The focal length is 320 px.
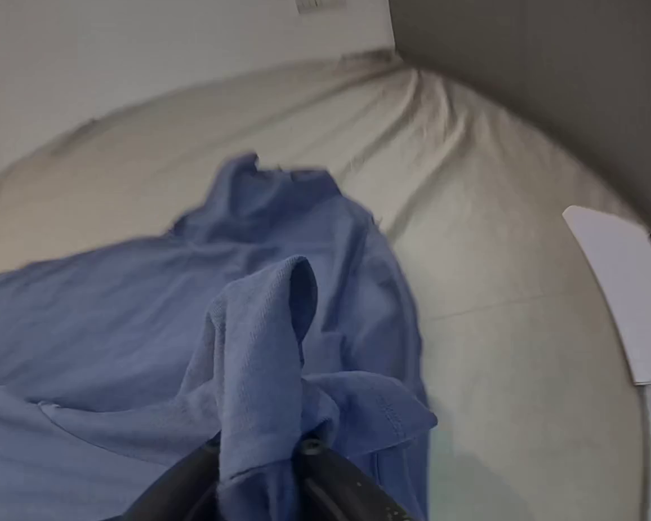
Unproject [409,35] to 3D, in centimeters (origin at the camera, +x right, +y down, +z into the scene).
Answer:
(29.3, -72.3, 85.9)

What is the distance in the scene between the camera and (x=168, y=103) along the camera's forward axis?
88.7 cm

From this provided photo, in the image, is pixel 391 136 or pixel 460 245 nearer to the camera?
pixel 460 245

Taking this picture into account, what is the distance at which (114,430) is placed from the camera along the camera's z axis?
158 millimetres

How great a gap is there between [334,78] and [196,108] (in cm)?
37.9

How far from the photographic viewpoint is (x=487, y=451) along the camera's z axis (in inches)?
6.31

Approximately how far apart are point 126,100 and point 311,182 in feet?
3.841

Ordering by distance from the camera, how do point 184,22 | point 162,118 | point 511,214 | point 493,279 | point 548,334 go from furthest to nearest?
1. point 184,22
2. point 162,118
3. point 511,214
4. point 493,279
5. point 548,334

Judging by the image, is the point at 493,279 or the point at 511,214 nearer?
the point at 493,279

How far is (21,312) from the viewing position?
0.259m

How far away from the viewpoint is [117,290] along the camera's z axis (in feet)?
0.893

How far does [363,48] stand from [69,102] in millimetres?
1199

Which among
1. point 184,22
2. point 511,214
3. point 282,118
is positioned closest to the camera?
point 511,214

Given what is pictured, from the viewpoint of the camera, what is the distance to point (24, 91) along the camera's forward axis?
2.663 ft

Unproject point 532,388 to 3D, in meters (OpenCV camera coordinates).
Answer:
(0.148, 0.084, 0.184)

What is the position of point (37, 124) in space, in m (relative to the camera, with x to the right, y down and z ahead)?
(-1.225, -0.647, 0.932)

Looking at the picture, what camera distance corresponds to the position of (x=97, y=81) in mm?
917

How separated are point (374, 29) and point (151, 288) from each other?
121.7 centimetres

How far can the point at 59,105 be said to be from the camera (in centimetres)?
92.2

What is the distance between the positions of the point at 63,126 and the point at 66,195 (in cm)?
87.6

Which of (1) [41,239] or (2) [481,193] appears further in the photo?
(1) [41,239]

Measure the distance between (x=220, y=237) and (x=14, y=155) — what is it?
5.212ft

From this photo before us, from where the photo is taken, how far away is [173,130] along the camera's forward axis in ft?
2.122
